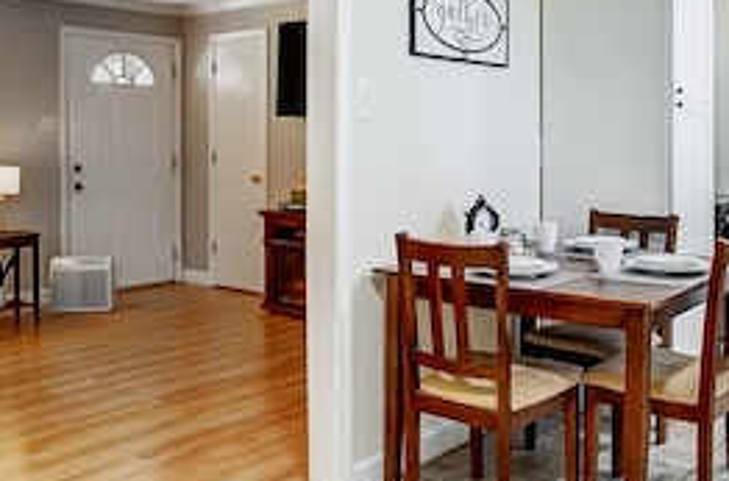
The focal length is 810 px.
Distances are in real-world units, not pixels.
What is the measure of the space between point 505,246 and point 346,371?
2.72ft

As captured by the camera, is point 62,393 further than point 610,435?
Yes

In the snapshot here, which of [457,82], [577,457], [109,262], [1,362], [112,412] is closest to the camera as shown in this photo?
[577,457]

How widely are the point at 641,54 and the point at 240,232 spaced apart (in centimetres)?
426

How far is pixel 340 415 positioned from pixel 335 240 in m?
0.59

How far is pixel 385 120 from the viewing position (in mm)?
2852

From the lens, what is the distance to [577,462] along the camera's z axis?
2627 millimetres

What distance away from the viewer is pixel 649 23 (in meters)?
3.22

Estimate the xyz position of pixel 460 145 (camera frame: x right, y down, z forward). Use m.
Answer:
(0.39, -0.38, 3.19)

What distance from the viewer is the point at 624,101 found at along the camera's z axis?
3.35 m

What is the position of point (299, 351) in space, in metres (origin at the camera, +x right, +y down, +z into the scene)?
(-0.35, 0.62, 4.89)

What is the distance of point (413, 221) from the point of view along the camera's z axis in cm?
301

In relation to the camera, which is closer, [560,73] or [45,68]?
[560,73]

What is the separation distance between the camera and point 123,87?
6927mm

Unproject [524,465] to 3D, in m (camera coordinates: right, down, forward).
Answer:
(0.60, 0.81, 3.03)

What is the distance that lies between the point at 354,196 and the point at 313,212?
0.56ft

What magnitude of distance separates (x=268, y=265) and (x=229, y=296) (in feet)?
2.45

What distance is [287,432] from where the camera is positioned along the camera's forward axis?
3.53 m

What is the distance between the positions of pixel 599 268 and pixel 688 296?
345 millimetres

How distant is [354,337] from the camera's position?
2.84 m

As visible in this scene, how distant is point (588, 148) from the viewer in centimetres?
348

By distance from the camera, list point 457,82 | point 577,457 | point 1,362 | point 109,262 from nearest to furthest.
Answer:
point 577,457
point 457,82
point 1,362
point 109,262
